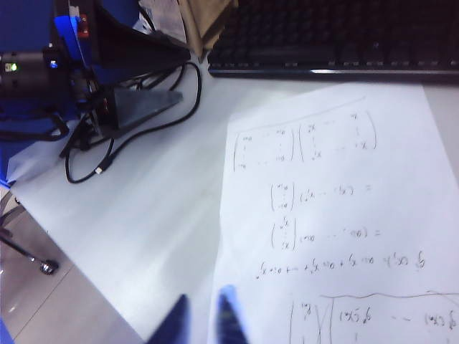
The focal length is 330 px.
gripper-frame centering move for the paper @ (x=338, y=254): 9 centimetres right / 12 centimetres down.
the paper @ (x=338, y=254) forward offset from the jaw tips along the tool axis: 14 centimetres.
